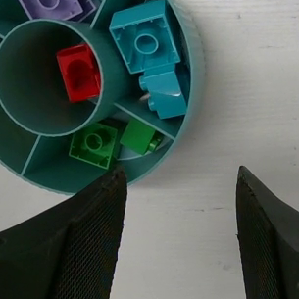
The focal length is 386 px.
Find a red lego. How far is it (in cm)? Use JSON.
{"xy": [77, 71], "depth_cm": 22.5}
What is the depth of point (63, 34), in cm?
23.6
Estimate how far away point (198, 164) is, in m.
0.324
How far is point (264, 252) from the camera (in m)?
0.086
